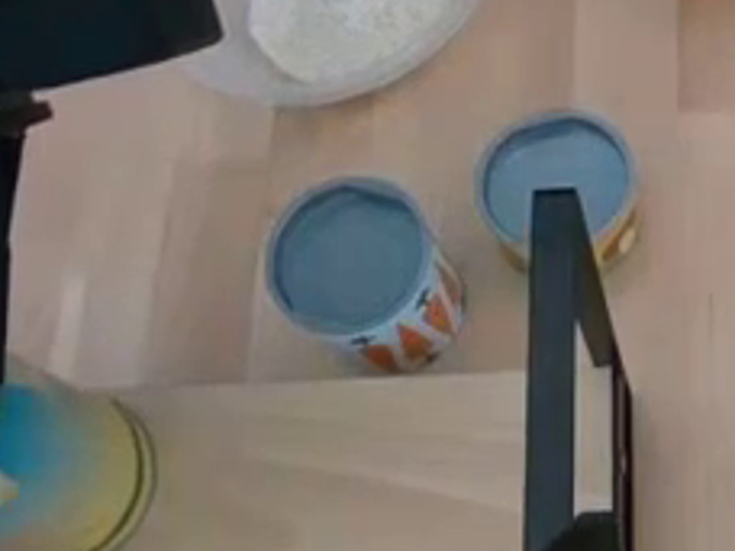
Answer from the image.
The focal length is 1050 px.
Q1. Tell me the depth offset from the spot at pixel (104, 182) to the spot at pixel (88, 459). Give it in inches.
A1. -6.2in

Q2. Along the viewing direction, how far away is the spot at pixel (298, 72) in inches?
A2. 19.7in

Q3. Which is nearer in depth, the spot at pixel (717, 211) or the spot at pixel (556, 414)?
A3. the spot at pixel (556, 414)

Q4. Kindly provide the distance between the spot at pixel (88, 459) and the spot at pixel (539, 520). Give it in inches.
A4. 7.8in

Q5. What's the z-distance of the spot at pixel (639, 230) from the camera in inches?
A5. 16.8in

